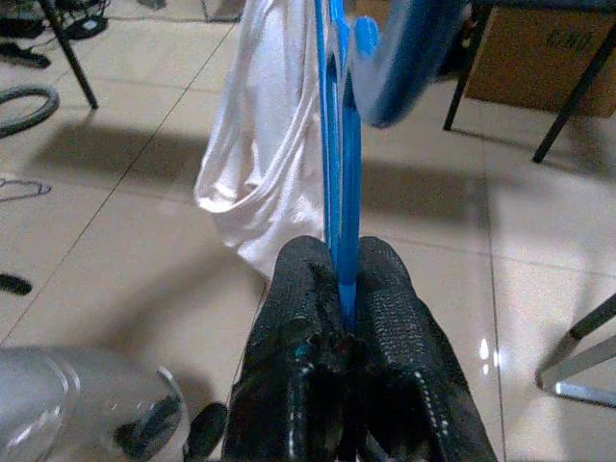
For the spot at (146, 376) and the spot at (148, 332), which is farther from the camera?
The spot at (148, 332)
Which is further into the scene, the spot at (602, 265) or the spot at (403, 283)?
The spot at (602, 265)
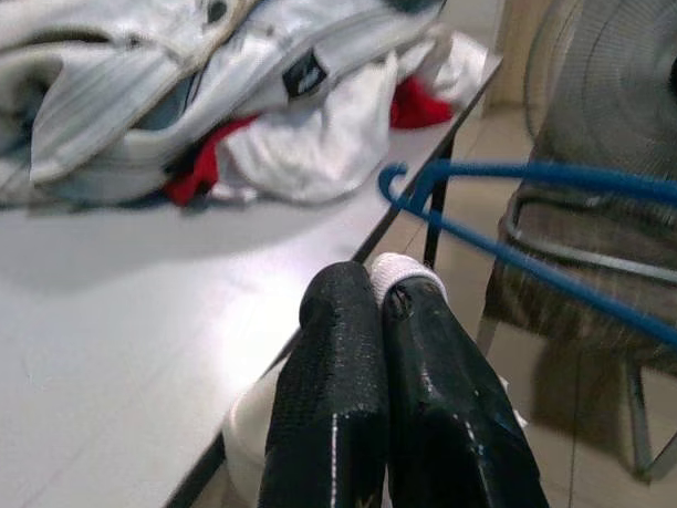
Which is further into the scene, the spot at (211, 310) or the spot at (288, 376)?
The spot at (211, 310)
